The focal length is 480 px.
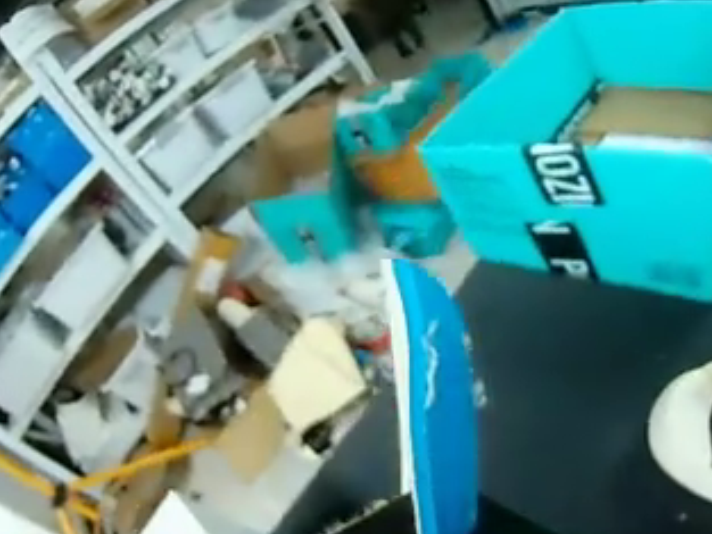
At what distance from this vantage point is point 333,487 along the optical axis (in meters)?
0.43

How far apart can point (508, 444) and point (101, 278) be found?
1796 millimetres

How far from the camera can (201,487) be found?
167.5 centimetres

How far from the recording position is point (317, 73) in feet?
6.95

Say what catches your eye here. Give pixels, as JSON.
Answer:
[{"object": "blue insole", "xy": [433, 451]}]

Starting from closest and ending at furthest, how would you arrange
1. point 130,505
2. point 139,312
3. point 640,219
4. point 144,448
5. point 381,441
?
point 640,219 < point 381,441 < point 130,505 < point 144,448 < point 139,312

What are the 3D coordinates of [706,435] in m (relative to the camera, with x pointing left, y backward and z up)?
(-0.218, -0.229, -0.102)

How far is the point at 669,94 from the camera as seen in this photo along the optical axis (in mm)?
567

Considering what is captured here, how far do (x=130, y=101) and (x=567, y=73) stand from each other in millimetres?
1689

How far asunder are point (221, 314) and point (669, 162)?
166.1 cm

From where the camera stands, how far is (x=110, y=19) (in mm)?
1555

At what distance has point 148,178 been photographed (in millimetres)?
1798

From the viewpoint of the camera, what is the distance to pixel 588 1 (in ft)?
3.77

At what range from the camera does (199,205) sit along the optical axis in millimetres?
2169

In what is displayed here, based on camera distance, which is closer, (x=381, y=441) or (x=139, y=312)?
(x=381, y=441)

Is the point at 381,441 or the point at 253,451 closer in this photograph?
the point at 381,441

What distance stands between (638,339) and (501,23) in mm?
3921

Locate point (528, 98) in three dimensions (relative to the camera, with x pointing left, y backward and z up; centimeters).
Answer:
(-20.7, -55.3, 21.8)
